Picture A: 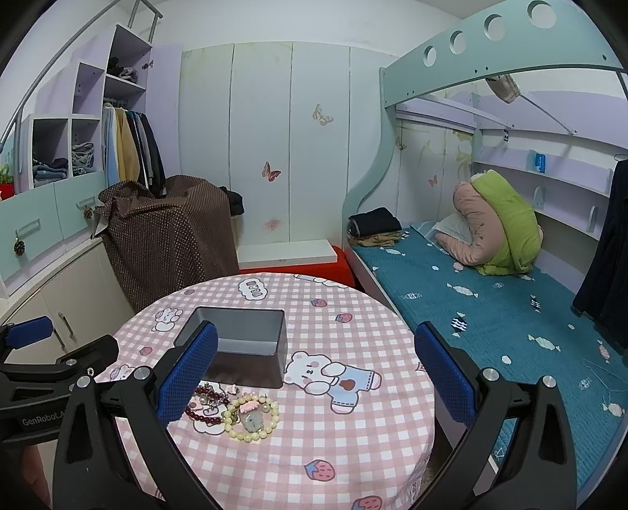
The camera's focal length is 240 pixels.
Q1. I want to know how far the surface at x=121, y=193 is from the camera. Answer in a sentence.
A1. The surface at x=121, y=193 lies at roughly 0.86 metres from the camera.

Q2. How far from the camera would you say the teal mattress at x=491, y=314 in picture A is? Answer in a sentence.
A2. The teal mattress at x=491, y=314 in picture A appears at a camera distance of 0.80 metres.

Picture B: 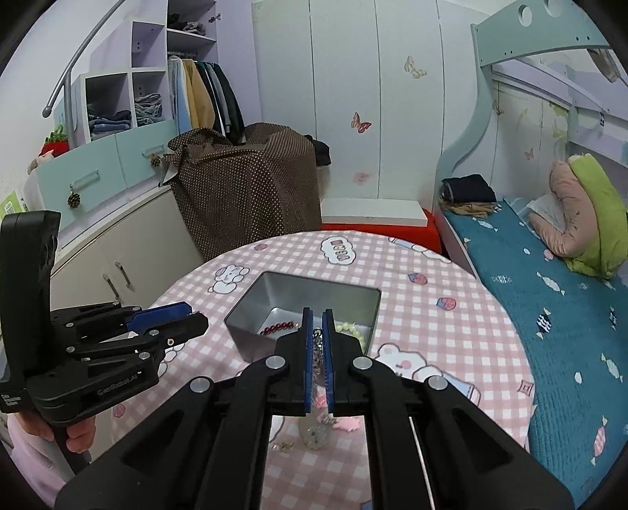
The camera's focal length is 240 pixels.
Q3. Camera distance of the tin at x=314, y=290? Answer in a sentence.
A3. Measured from the camera, the tin at x=314, y=290 is 0.28 metres away.

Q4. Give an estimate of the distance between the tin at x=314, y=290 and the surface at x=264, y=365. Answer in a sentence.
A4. The distance from the tin at x=314, y=290 to the surface at x=264, y=365 is 0.21 metres.

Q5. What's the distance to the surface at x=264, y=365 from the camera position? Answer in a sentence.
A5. The surface at x=264, y=365 lies at roughly 0.08 metres from the camera.

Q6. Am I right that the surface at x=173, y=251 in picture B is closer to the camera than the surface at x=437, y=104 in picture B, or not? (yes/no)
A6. Yes.

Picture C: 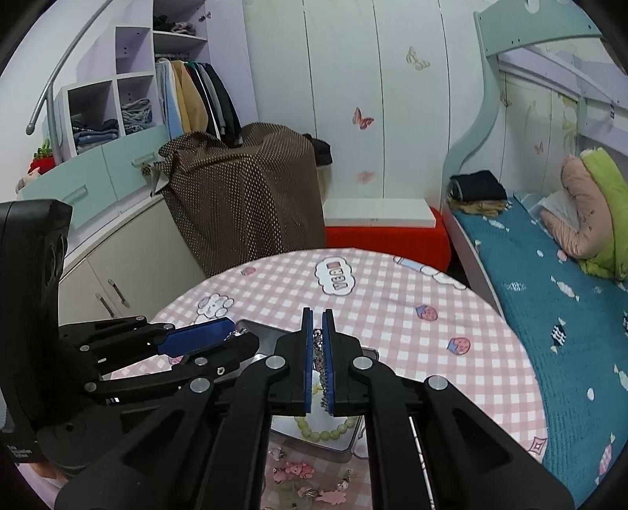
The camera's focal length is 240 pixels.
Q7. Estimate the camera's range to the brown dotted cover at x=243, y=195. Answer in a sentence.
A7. The distance between the camera and the brown dotted cover at x=243, y=195 comes out to 0.74 metres.

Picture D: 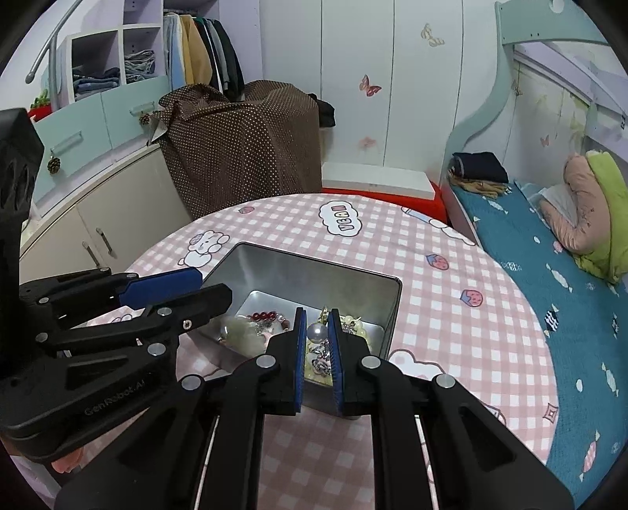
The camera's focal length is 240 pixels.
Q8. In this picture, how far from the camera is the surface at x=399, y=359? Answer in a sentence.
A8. The range from the camera to the surface at x=399, y=359 is 0.19 metres.

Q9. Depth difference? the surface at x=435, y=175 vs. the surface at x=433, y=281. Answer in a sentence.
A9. With the surface at x=433, y=281 set to zero depth, the surface at x=435, y=175 sits at 1.06 metres.

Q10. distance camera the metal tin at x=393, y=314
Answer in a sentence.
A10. The photo places the metal tin at x=393, y=314 at a depth of 0.16 metres.

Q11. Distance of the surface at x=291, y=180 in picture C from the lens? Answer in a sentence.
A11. The surface at x=291, y=180 in picture C appears at a camera distance of 0.89 metres.

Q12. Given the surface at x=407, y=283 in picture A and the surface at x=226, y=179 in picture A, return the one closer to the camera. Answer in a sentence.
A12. Of the surface at x=407, y=283 in picture A and the surface at x=226, y=179 in picture A, the one in front from the camera's view is the surface at x=407, y=283 in picture A.

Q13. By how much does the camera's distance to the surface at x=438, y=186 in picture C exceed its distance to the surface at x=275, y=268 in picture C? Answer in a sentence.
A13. The surface at x=438, y=186 in picture C is more remote from the camera than the surface at x=275, y=268 in picture C by 0.89 metres.

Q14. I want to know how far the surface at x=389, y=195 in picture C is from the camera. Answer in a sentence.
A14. The distance from the camera to the surface at x=389, y=195 in picture C is 1.42 metres.

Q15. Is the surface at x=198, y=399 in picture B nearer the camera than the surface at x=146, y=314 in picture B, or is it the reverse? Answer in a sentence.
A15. Comparing the surface at x=198, y=399 in picture B and the surface at x=146, y=314 in picture B, the smaller distance from the camera belongs to the surface at x=198, y=399 in picture B.

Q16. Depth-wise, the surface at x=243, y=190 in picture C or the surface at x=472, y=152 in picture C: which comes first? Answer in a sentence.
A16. Measured from the camera, the closer of the surface at x=243, y=190 in picture C and the surface at x=472, y=152 in picture C is the surface at x=243, y=190 in picture C.

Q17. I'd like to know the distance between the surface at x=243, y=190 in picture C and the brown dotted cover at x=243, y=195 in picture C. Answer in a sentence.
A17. The distance of the surface at x=243, y=190 in picture C from the brown dotted cover at x=243, y=195 in picture C is about 0.02 metres.

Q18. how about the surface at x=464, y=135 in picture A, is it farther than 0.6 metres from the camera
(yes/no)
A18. Yes.

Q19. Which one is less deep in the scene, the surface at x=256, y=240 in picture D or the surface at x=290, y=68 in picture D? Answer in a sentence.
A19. Of the surface at x=256, y=240 in picture D and the surface at x=290, y=68 in picture D, the lower depth value goes to the surface at x=256, y=240 in picture D.

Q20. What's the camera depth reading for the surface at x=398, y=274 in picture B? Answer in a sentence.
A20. The surface at x=398, y=274 in picture B appears at a camera distance of 0.37 metres.

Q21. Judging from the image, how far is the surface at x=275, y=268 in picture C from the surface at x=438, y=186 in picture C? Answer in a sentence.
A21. The distance of the surface at x=275, y=268 in picture C from the surface at x=438, y=186 in picture C is about 1.29 metres.

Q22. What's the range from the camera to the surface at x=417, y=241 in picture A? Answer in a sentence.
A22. The surface at x=417, y=241 in picture A appears at a camera distance of 1.55 metres.

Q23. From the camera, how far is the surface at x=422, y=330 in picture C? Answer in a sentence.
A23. The distance from the camera to the surface at x=422, y=330 in picture C is 0.27 metres.

